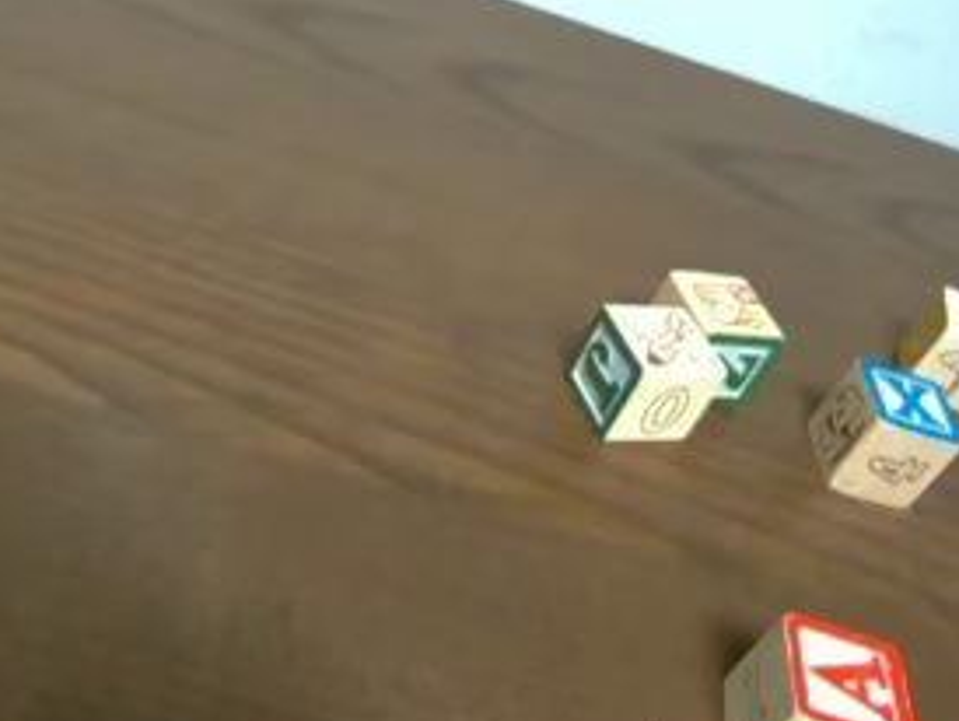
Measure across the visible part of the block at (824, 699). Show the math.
Actual size ≈ 4.0 cm
Opposite edges: (726, 720), (905, 683)
Size in the image = √((905 - 726)² + (720 - 683)²) = 183 px
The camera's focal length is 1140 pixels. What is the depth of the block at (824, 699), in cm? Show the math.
Depth = focal length × actual size / size in the image = 1140 × 4.0 / 183 = 24.9 cm
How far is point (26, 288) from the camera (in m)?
0.31
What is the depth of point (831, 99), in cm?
58.3
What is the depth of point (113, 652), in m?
0.24
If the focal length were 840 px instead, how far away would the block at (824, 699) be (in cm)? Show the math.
Depth = focal length × actual size / size in the image = 840 × 4.0 / 183 = 18.4 cm
